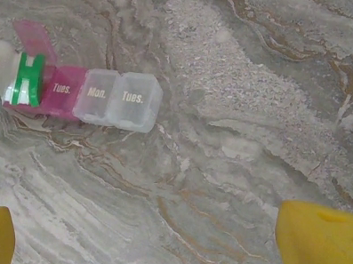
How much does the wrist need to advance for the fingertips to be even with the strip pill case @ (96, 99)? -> Roughly 15.4 cm.
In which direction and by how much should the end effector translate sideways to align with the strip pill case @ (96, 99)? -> Should be 3.2 cm left.
